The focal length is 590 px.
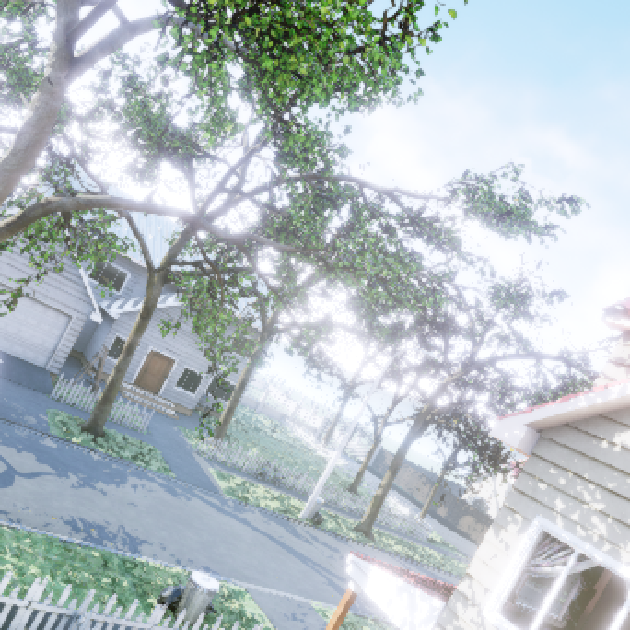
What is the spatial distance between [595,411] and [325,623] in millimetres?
11214

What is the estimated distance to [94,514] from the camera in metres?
14.6

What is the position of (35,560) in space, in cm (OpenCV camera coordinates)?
(-548, 488, 1103)

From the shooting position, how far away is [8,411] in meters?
18.9

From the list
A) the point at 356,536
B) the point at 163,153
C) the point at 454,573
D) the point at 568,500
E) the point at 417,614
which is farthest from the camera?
the point at 454,573

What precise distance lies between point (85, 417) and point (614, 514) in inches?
804

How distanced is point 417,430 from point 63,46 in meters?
22.0

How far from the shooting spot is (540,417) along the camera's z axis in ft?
23.6

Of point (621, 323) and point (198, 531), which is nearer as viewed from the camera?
point (621, 323)

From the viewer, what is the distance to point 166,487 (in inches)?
771

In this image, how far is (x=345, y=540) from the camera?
24.8 metres

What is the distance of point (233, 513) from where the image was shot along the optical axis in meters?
20.5

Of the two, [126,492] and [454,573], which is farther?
[454,573]

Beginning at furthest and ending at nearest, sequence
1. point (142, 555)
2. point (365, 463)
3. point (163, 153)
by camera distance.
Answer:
1. point (365, 463)
2. point (163, 153)
3. point (142, 555)

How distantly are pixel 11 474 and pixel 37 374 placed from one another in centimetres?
952

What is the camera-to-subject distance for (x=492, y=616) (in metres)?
6.63

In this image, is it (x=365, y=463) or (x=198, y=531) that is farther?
(x=365, y=463)

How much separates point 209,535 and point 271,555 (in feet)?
7.73

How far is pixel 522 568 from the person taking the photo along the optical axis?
22.1ft

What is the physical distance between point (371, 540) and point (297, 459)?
425 inches

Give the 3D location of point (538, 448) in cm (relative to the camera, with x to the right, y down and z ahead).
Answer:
(285, 174, 731)

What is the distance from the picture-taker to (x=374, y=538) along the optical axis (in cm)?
2744

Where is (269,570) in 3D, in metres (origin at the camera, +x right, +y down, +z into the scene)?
(-1.35, 7.76, 16.86)
